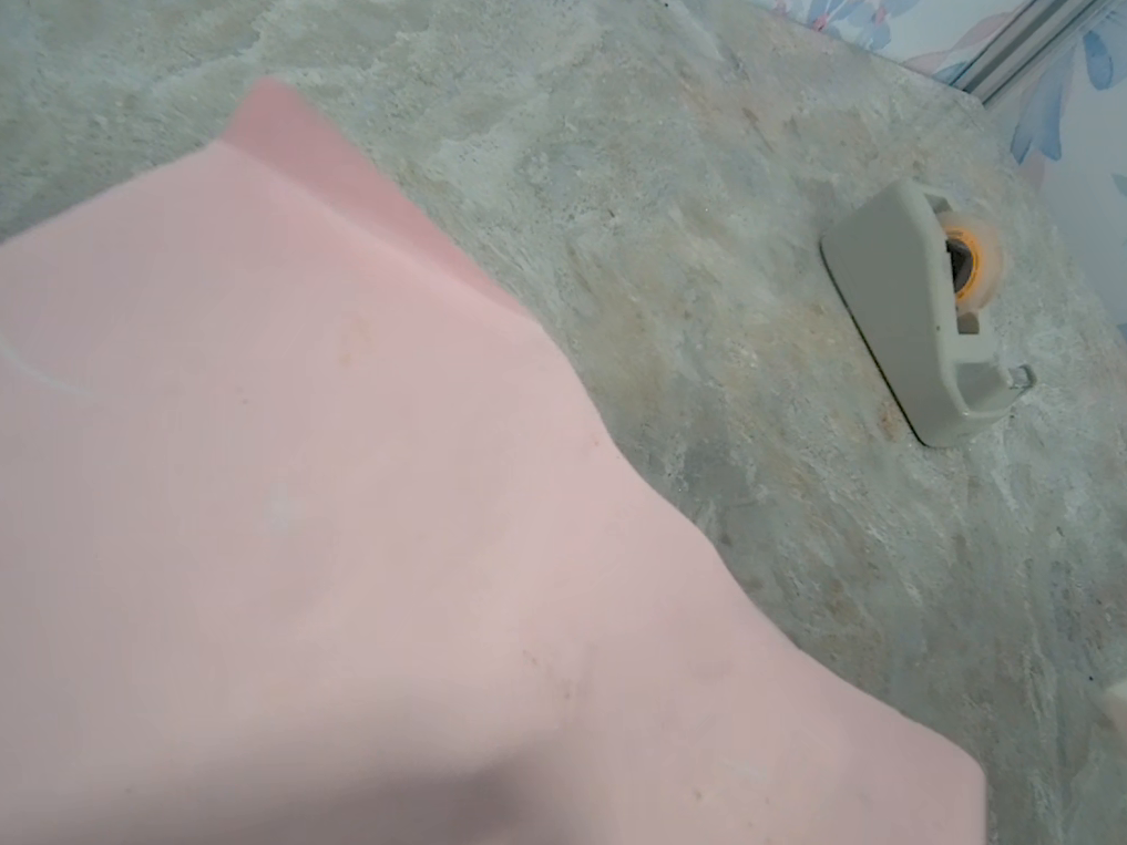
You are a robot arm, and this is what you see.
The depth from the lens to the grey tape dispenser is 356 mm.
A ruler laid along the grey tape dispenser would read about 117 mm.
